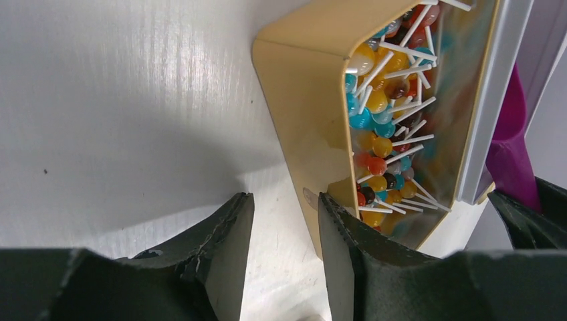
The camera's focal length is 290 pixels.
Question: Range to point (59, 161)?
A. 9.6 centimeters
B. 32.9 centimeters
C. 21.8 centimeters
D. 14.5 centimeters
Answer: A. 9.6 centimeters

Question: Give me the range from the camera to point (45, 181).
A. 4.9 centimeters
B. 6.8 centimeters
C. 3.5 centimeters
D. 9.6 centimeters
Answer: D. 9.6 centimeters

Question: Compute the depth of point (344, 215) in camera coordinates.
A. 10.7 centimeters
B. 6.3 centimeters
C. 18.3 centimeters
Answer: A. 10.7 centimeters

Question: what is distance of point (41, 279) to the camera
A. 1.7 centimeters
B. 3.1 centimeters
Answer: B. 3.1 centimeters

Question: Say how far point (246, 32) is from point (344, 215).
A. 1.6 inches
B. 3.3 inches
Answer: B. 3.3 inches

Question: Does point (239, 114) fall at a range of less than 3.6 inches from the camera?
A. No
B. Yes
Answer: A. No

